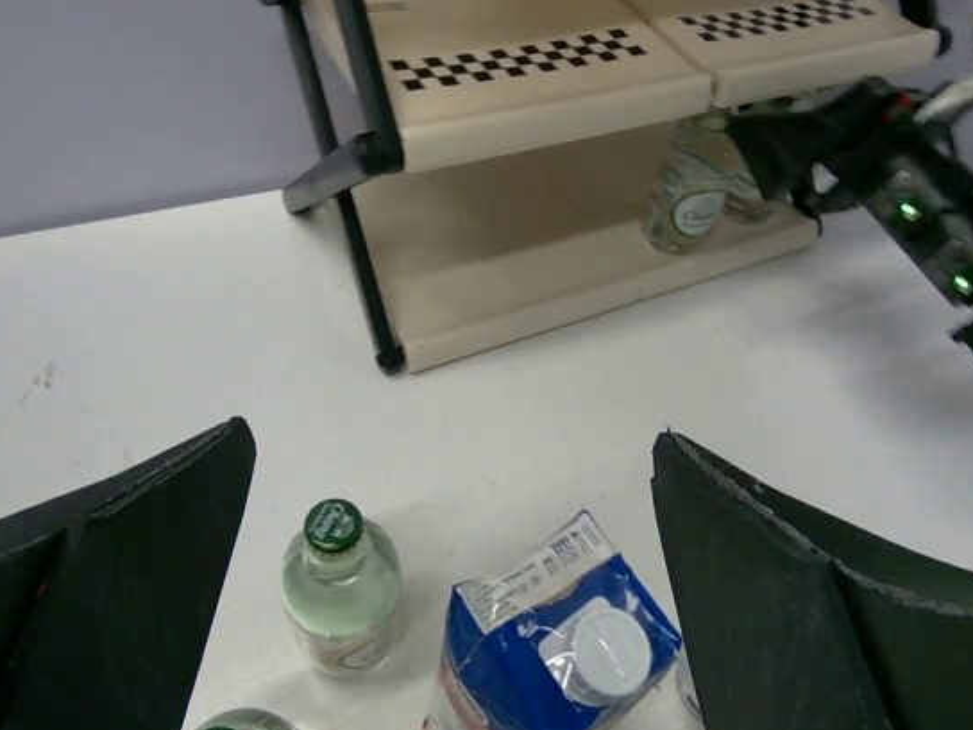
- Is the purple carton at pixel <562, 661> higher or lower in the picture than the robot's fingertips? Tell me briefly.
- The purple carton at pixel <562, 661> is lower in the picture.
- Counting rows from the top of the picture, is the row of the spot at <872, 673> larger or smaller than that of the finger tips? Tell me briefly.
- The row number is larger for the spot at <872, 673>.
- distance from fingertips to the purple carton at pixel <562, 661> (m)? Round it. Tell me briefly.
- 0.13 m in a straight line.
